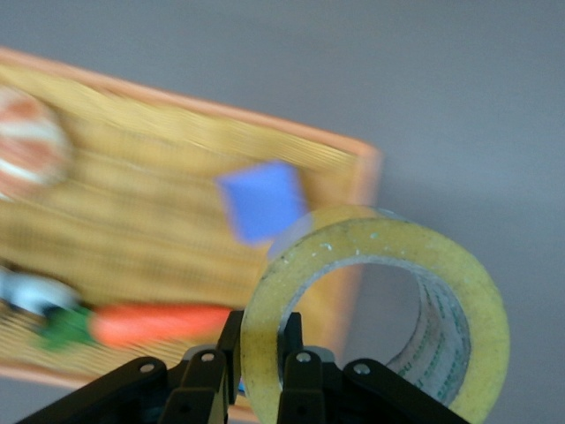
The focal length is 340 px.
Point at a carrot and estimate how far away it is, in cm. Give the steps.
Pixel: (118, 326)
Edge pixels: (159, 305), (159, 340)
Size in the image = 340 - 305 = 35 px
Actual size: about 3.5 cm
Distance from the camera = focal length * actual size / size in the image = 340 * 3.5 / 35 = 34.0 cm
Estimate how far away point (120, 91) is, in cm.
27.8
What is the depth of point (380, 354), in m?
0.395
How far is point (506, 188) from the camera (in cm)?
37.0
